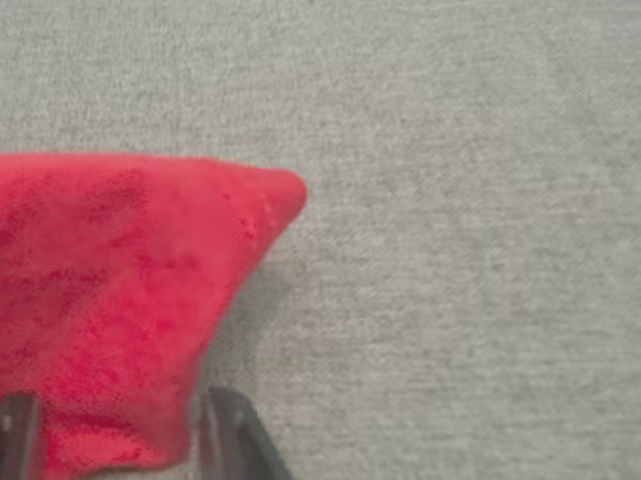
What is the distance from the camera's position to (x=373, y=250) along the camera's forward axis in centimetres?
13.3

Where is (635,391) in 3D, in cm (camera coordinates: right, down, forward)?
(4.1, 2.1, 11.6)

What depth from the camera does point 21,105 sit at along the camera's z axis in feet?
0.529

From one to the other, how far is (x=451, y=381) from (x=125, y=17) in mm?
129

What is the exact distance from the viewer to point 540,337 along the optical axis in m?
0.122

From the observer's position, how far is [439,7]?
198 mm

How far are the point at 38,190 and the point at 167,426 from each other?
0.110 feet

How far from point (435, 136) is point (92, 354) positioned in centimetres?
8.8

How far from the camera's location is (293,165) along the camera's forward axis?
5.83 inches

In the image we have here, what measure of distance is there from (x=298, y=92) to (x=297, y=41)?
2.2 cm

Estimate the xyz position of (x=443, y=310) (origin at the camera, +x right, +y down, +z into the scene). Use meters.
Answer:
(0.017, 0.011, 0.124)

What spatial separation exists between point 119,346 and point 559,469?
0.190 ft

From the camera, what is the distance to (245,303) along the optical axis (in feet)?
0.399

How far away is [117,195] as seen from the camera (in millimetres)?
91

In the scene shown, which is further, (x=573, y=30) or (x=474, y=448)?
(x=573, y=30)

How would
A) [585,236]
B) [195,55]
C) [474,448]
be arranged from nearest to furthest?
[474,448] → [585,236] → [195,55]

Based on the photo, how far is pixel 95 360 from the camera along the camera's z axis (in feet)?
0.302

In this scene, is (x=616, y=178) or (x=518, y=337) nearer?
(x=518, y=337)

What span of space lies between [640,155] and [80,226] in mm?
107

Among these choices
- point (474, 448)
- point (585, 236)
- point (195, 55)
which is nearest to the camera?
point (474, 448)

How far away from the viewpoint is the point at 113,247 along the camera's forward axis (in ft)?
0.301

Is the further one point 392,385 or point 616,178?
point 616,178

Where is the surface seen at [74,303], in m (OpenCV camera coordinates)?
(-0.030, 0.007, 0.092)
